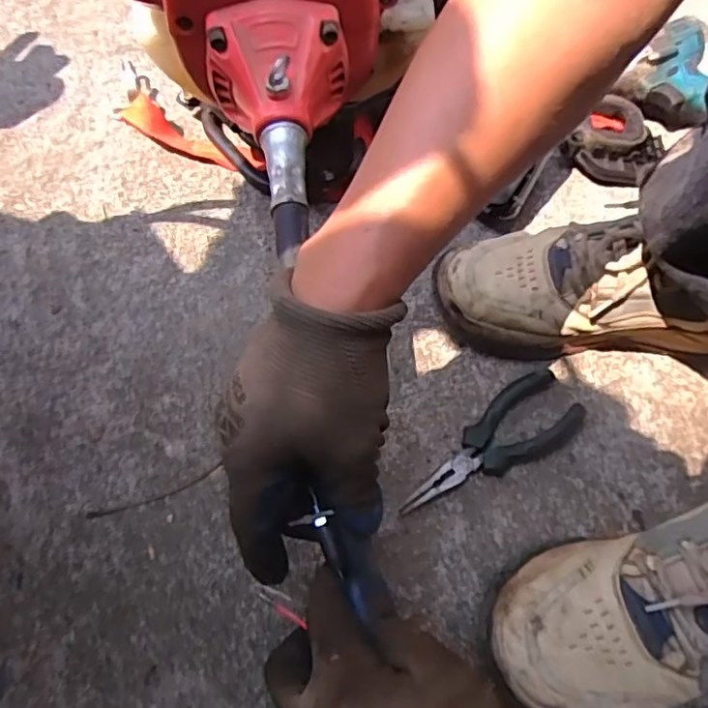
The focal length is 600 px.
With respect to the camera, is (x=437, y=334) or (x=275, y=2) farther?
(x=437, y=334)

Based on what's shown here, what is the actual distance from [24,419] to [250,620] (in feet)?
0.757

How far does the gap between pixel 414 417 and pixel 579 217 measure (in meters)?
0.262

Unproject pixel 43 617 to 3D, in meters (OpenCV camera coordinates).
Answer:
(-0.209, 0.177, 0.402)

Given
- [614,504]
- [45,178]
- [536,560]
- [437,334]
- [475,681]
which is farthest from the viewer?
[45,178]

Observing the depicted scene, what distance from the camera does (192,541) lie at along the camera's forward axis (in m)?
0.431

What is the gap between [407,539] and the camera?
43.5 centimetres

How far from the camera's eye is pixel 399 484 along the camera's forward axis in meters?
0.451

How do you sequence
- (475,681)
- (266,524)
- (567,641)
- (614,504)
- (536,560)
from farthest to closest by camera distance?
(614,504) → (536,560) → (567,641) → (266,524) → (475,681)

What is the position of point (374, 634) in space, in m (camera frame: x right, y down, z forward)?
(0.009, 0.128, 0.273)

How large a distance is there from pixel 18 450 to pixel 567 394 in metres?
0.427

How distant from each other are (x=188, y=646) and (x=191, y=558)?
5.7 cm

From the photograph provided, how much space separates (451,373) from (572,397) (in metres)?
0.098

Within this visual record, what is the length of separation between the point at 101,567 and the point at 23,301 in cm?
23.4

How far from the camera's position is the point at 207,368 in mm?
487

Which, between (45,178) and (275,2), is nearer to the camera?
(275,2)

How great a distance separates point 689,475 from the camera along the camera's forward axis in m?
0.461

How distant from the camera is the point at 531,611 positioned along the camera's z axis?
1.193 feet

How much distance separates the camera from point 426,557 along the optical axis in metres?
0.430

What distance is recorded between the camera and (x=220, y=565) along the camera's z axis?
1.396ft

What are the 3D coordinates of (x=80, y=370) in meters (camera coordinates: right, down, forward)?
(-0.220, 0.014, 0.481)

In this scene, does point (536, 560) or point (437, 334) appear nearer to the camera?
point (536, 560)

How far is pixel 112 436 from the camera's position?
460 millimetres
